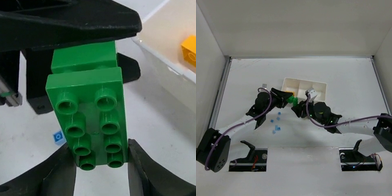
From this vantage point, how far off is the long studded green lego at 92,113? 10.5 cm
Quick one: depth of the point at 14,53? 16.4 cm
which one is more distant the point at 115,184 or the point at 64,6 the point at 115,184
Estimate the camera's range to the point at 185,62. 30.3 cm
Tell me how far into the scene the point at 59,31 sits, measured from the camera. 11.3 cm
